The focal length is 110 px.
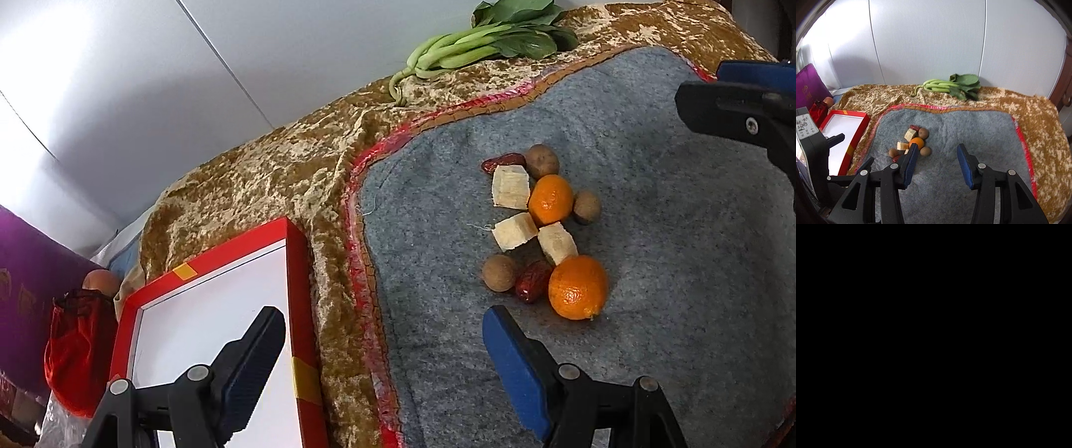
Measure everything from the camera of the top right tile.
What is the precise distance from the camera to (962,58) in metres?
0.297

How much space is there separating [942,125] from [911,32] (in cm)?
30.8

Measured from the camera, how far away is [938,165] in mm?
208

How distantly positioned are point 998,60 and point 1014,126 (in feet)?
0.713

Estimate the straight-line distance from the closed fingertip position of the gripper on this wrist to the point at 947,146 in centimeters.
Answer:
10.8

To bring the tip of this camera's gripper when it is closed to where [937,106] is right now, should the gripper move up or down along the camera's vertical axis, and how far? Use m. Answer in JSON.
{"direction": "up", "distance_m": 0.070}

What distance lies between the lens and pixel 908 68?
356mm

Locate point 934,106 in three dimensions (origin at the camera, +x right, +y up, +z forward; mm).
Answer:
(-7, 36, 318)

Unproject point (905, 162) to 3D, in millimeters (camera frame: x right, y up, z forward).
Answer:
(-26, -37, 80)

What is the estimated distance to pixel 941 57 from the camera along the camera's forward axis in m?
0.309

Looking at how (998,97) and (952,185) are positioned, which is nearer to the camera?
(952,185)

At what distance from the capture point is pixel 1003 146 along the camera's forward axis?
0.690ft

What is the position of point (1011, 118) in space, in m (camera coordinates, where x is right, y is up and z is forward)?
(0.208, -0.001, 0.243)

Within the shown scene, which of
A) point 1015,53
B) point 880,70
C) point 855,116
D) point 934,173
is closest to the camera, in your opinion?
point 934,173

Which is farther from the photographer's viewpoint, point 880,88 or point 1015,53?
point 880,88

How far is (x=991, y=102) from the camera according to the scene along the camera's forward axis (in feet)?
1.006

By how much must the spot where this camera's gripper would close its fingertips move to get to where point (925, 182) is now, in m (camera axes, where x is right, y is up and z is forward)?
(-0.023, -0.088, 0.047)

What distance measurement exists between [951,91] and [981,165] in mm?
295

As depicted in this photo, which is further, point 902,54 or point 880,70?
point 880,70

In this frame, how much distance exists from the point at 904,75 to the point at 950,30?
0.799 feet

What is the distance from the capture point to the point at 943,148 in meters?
0.233

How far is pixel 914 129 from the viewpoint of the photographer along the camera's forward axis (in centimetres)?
25.4

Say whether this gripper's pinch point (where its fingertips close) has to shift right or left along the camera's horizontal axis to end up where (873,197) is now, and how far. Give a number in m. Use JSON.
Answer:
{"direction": "left", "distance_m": 0.048}

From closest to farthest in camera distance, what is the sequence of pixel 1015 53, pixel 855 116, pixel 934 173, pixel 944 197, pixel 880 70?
pixel 944 197 → pixel 934 173 → pixel 1015 53 → pixel 855 116 → pixel 880 70

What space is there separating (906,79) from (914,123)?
21.2 cm

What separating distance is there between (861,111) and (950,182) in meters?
0.363

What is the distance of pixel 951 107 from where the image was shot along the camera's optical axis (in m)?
0.298
